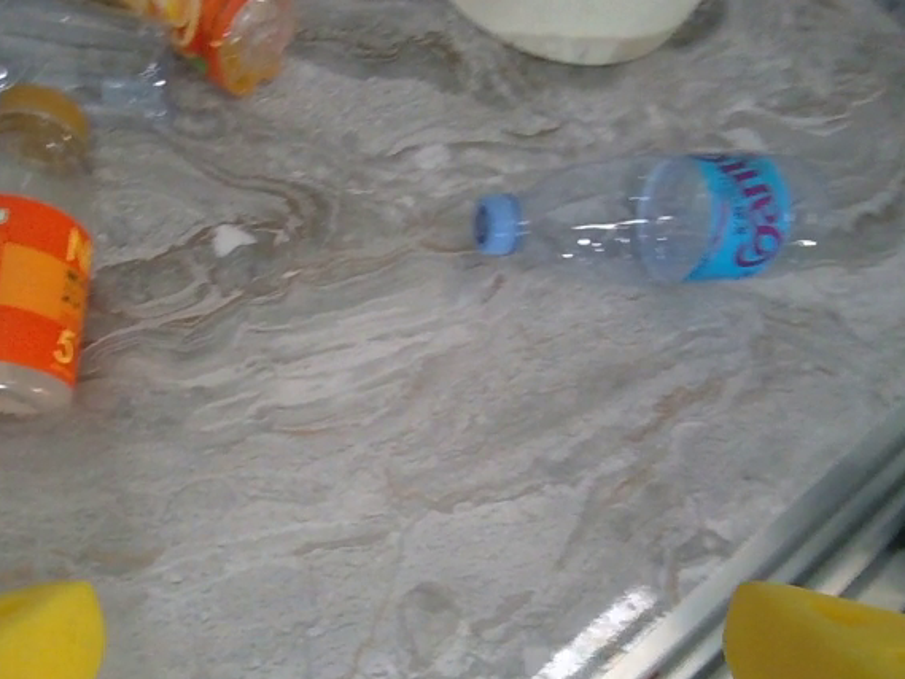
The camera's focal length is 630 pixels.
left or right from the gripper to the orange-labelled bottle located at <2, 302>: left
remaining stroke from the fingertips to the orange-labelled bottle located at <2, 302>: 16 cm
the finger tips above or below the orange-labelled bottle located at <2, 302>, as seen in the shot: below
